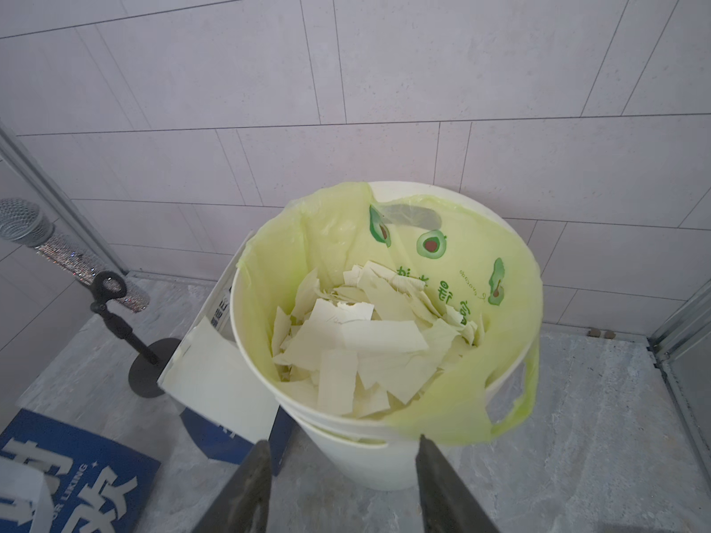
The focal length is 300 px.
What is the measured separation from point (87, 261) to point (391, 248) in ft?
1.38

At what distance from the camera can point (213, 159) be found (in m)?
0.49

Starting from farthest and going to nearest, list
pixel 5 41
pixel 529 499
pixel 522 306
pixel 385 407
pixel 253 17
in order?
pixel 5 41, pixel 529 499, pixel 253 17, pixel 385 407, pixel 522 306

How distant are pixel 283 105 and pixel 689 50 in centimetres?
43.3

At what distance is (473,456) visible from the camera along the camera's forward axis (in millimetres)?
423

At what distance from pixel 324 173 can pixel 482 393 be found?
0.37 metres

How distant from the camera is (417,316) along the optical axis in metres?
0.39

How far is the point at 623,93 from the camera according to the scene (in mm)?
348

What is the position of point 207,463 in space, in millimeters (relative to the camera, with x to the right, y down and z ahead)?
(-232, 287, 443)

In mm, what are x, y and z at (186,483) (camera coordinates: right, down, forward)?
(-256, 307, 425)

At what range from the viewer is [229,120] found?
0.44m

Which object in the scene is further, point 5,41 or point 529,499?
point 5,41

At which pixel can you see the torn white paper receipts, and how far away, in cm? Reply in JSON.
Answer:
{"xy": [358, 351], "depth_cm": 31.1}

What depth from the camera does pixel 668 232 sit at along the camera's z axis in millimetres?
425

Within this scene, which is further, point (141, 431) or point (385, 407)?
point (141, 431)

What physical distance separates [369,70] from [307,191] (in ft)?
0.62

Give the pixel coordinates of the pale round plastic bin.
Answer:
(368, 461)

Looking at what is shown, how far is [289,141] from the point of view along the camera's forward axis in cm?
44.3

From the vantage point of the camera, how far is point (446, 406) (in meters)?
0.18
